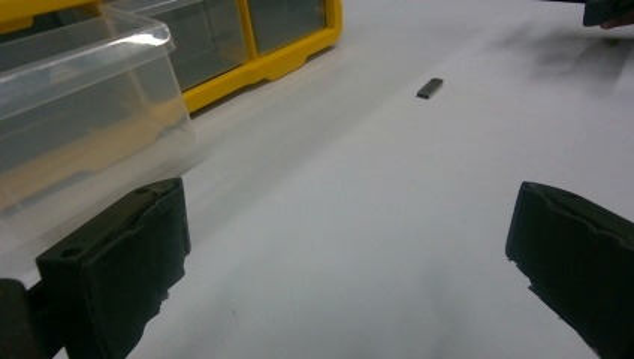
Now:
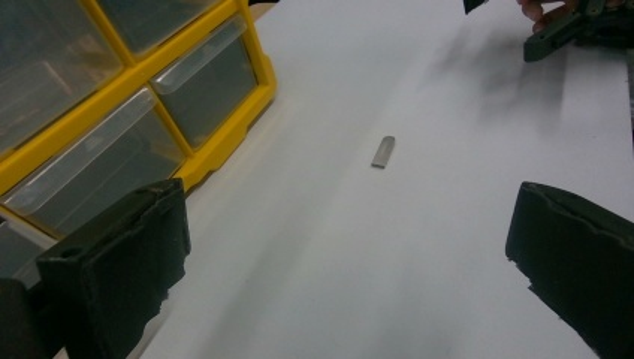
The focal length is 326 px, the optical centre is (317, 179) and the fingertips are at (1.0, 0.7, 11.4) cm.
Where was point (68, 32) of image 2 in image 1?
out of view
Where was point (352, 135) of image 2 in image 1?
[402, 75]
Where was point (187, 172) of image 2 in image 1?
[247, 68]
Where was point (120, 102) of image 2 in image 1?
out of view
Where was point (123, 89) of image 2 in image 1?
out of view
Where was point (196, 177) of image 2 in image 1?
[253, 76]
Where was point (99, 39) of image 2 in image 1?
out of view
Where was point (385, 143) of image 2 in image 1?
[433, 82]
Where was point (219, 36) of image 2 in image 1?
out of view
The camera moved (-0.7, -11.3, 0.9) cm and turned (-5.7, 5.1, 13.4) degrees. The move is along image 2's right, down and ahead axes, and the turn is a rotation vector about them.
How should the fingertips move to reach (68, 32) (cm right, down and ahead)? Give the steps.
Same point in image 1: out of view, so can't triangulate
Depth by eye ≈ 20.2 cm
Right of the camera ≈ -15.6 cm
Down from the camera ≈ -9.3 cm
Offset = (right, down, depth) - fingertips = (-15.6, -9.3, 20.2) - (1.0, 0.7, 11.4) = (-16.6, -10.0, 8.8) cm
Between the fingers? no
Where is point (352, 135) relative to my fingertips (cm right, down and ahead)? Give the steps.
Same point in image 1: (402, 75)
Lens distortion: small
Without the rotation = (402, 75) rotated by (5.7, -5.1, -13.4) degrees = (344, 26)
Disparity in y = 26 - 135 = -109 px
Pixels from centre = 26 - 179 = -153 px
Depth = (focal length · move down - pixels from centre · move ahead) / disparity = (326 · (-11.3) - (-153) · 0.9) / (-109) = (-3683.8 - (-137.7)) / (-109) = -3546.1 / (-109) = 32.5 cm
Right of the camera = (x - centre x) · depth / focal length = (352 - 317) · 32.5 / 326 = 3.5 cm
Down from the camera = (y - centre y) · depth / focal length = (135 - 179) · 32.5 / 326 = -4.4 cm
Offset = (right, down, depth) - fingertips = (3.5, -4.4, 32.5) - (1.0, 0.7, 11.4) = (2.5, -5.1, 21.1) cm
Between the fingers? no
